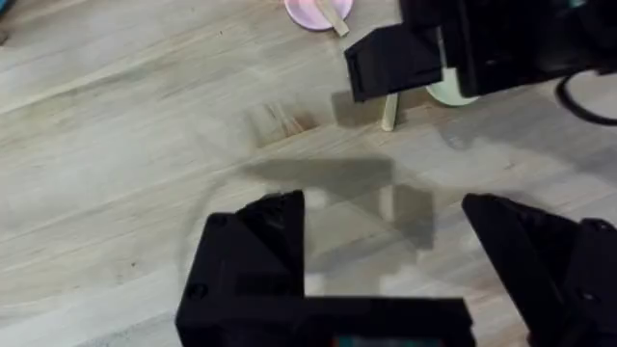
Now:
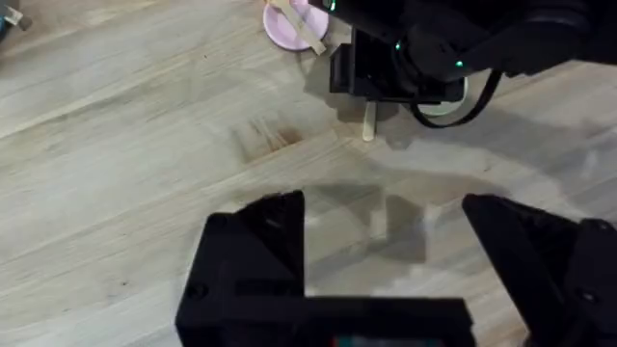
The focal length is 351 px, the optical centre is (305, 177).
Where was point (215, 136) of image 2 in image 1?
[229, 118]
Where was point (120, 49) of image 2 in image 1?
[133, 21]
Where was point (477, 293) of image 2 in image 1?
[489, 293]
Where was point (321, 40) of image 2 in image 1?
[344, 20]
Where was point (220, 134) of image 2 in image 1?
[234, 116]
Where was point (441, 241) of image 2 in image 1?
[456, 238]
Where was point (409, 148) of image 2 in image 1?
[430, 140]
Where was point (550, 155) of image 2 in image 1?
[579, 155]
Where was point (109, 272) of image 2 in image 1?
[119, 251]
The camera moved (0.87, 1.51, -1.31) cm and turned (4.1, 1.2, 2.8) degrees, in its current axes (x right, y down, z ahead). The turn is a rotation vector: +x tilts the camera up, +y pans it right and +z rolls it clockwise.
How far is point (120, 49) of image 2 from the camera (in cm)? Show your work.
Match in image 1: (133, 21)
Lens distortion: small
With the camera's turn undone = (133, 21) rotated by (-4.1, -1.2, -2.8) degrees = (122, 57)
Shift in y = 57 − 49 = 8 px, too small to triangulate
Depth by eye ≈ 42.6 cm
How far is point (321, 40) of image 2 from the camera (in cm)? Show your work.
Match in image 1: (344, 20)
Lens distortion: small
With the camera's turn undone = (344, 20) rotated by (-4.1, -1.2, -2.8) degrees = (329, 48)
Shift in x = 329 − 321 = 8 px, too small to triangulate
Depth by eye ≈ 43.3 cm
